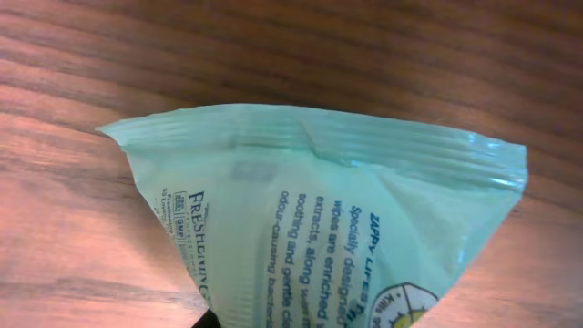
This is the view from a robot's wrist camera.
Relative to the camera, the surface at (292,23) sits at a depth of 0.079 m.
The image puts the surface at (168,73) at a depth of 0.082 m.
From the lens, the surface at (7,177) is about 0.090 m away.
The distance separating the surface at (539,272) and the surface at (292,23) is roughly 0.123 m.
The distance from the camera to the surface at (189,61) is 0.081 m.
